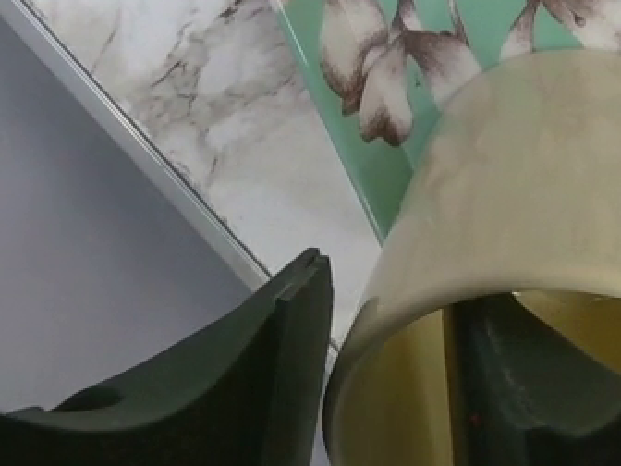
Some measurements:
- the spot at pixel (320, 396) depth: 0.127 m.
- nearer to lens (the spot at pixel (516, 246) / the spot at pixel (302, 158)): The spot at pixel (516, 246).
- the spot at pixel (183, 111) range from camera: 0.221 m.
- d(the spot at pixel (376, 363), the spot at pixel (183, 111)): 0.111 m.
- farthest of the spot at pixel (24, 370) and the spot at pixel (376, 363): The spot at pixel (24, 370).
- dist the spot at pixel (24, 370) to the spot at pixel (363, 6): 0.133 m.
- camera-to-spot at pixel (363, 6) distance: 0.181 m.
